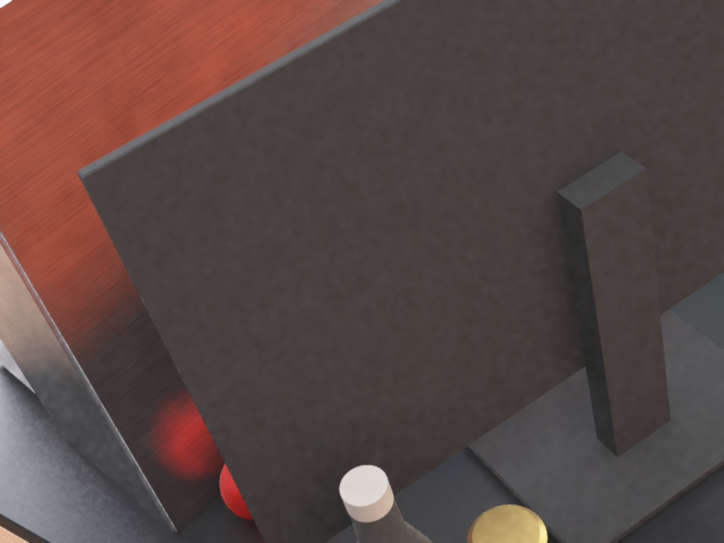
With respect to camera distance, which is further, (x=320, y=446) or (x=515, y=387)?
(x=515, y=387)

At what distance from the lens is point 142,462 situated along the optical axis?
0.992 m

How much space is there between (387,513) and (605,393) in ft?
0.838

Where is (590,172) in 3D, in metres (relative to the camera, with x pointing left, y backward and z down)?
(-0.153, -0.837, -0.066)

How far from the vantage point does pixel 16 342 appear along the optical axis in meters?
1.021

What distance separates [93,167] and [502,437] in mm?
511

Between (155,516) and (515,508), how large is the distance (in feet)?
1.183

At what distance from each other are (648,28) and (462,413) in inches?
11.77

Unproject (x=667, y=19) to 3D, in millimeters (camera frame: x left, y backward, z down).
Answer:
(-195, -804, -161)

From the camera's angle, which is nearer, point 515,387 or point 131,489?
point 515,387

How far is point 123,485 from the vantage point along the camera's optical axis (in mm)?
1085

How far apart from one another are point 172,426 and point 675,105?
458mm

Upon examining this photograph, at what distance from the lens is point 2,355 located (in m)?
1.204

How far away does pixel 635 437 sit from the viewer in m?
0.996

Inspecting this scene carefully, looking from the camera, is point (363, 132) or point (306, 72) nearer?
point (306, 72)

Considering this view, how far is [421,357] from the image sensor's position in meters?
0.847

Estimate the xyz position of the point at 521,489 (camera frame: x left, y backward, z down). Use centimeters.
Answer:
(-12.7, -99.7, 17.3)

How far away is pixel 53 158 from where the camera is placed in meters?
0.821

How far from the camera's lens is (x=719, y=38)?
841 millimetres

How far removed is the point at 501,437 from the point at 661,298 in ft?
0.589

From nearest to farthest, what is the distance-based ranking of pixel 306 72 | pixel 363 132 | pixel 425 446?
pixel 306 72 < pixel 363 132 < pixel 425 446

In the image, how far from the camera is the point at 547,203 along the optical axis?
2.737 ft

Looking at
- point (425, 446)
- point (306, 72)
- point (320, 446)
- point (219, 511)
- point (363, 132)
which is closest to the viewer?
point (306, 72)
